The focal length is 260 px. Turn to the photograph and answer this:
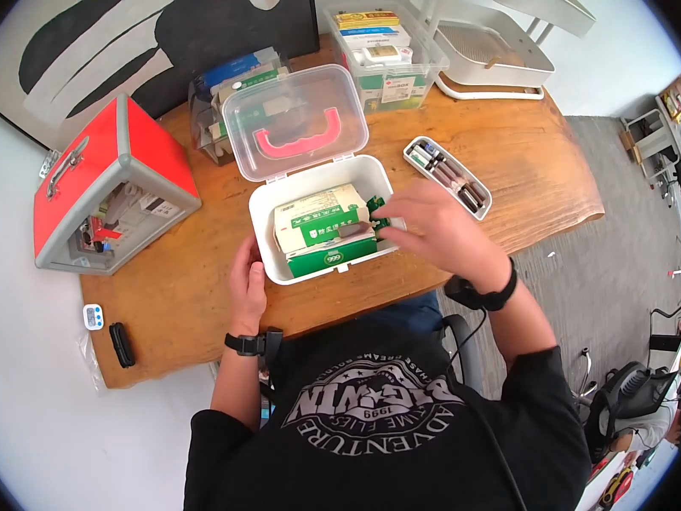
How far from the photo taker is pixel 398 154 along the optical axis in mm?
505

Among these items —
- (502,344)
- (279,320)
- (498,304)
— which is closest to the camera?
(498,304)

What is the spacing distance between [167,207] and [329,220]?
1.054 feet

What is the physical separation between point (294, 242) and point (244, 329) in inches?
6.70

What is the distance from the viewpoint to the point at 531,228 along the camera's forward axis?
49.1cm

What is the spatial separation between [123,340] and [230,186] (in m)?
0.450

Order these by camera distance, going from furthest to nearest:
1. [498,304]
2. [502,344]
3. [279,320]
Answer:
[279,320] > [502,344] > [498,304]

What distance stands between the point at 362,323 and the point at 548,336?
394 millimetres

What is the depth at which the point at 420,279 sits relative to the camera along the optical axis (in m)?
0.479

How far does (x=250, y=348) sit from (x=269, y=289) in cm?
12.0

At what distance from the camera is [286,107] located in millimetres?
395

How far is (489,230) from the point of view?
19.28 inches

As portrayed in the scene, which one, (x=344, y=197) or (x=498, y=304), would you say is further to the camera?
(x=344, y=197)

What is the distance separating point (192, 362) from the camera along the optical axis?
0.456 metres

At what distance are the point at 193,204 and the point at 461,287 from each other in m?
0.498

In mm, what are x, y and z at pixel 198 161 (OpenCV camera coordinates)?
(-321, -214, 503)

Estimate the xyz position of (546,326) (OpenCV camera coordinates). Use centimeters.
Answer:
(31.0, 10.7, 29.0)

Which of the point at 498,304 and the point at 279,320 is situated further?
the point at 279,320

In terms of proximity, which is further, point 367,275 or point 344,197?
point 367,275

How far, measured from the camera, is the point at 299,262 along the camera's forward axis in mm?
395

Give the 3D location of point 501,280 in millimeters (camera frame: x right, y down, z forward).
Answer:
(200, 31, 280)

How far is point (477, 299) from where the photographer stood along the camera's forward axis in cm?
32.0

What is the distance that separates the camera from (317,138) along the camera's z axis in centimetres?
41.3
